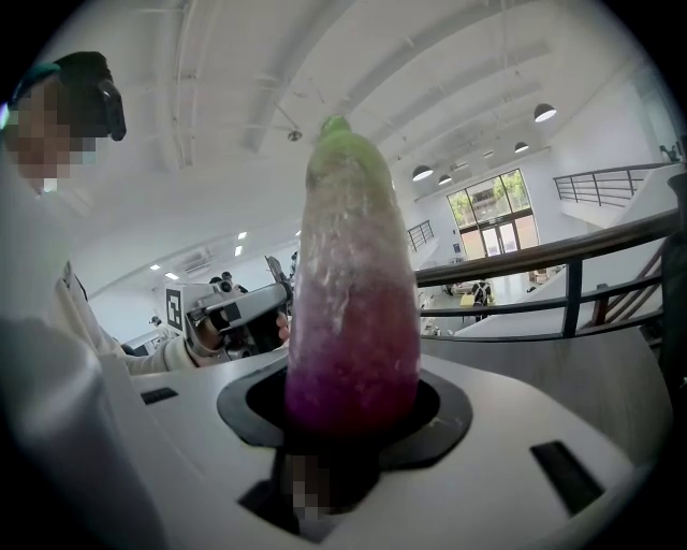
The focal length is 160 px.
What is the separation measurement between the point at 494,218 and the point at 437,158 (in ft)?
11.842

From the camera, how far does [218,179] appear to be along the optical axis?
202.4cm

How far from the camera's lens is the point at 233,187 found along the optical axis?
222.9 centimetres

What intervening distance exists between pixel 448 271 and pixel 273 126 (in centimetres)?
303.1

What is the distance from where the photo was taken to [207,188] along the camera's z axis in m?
1.928

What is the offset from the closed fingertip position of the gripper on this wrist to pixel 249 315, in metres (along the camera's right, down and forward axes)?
(-0.092, -0.005, 0.042)

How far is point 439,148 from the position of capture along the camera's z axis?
4.369 meters

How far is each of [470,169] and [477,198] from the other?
158.1cm

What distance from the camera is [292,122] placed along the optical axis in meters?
2.101

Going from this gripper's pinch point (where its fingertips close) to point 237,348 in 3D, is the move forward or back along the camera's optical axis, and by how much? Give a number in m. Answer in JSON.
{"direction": "forward", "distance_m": 0.067}

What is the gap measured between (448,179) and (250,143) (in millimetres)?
6328

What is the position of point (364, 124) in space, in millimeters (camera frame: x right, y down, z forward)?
(405, -3215, 2899)

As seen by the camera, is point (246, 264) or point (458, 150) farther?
point (246, 264)

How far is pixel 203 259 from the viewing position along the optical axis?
17.207 ft

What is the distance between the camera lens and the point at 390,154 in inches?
167.65

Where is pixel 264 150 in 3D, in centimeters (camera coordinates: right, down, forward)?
(-149.5, -214.5, 239.9)

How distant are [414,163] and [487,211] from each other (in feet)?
12.720

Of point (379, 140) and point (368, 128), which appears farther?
point (379, 140)

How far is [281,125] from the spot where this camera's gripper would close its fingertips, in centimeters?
317.4

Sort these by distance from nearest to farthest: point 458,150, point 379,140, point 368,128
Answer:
point 368,128 → point 379,140 → point 458,150

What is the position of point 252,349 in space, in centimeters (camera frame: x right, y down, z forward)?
(-12.2, 10.6, 18.1)

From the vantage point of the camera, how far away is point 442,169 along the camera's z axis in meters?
5.139

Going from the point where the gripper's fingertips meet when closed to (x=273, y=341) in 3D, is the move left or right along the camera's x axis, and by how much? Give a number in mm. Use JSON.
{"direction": "left", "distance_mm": 90}

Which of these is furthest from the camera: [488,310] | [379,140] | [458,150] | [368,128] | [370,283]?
[458,150]

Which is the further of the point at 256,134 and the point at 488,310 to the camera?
the point at 256,134

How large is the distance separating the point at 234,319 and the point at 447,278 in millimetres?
726

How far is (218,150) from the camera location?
6.151 feet
